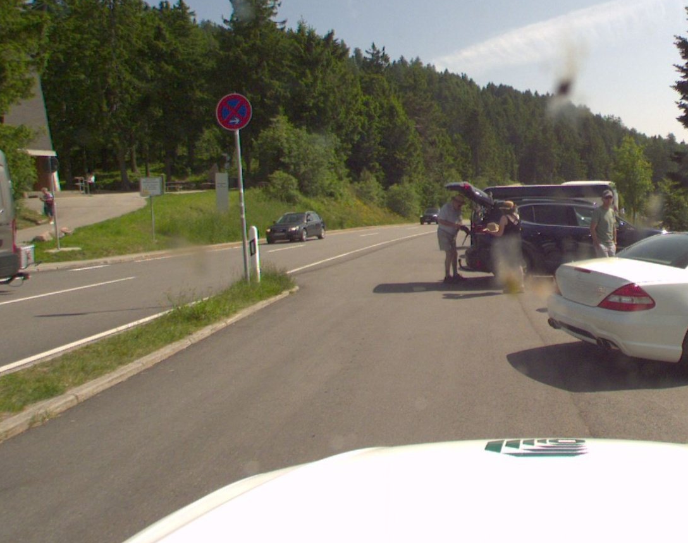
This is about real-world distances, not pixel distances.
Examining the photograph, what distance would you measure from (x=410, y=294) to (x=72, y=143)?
6218 cm

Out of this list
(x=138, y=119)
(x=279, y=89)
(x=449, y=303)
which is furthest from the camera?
(x=138, y=119)

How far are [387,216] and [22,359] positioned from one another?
6021 centimetres

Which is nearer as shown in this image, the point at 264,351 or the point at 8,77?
the point at 264,351

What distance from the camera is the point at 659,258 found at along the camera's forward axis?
5329 millimetres

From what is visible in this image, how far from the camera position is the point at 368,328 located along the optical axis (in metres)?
8.06

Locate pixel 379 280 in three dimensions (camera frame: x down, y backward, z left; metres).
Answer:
(0.19, -12.65, -0.81)

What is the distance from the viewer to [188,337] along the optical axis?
783 cm

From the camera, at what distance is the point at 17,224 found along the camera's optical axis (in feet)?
43.1

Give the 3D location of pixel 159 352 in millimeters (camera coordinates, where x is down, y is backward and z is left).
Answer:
(776, -7170, 1720)

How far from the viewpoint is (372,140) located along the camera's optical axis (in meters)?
79.0

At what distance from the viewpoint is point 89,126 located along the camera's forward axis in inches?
2552

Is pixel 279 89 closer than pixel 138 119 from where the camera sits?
Yes

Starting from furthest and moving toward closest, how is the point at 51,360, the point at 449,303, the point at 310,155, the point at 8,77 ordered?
the point at 310,155, the point at 8,77, the point at 449,303, the point at 51,360

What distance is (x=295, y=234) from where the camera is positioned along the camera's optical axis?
101 ft

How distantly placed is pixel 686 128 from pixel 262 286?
54.0 feet

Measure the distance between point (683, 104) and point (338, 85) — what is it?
47.4 m

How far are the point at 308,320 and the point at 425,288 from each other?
3.09m

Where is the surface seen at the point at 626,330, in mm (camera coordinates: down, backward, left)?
(550, -4995, -2444)

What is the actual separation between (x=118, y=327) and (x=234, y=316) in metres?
1.35

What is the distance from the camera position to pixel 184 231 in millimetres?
32063

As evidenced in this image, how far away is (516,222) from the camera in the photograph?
402 inches
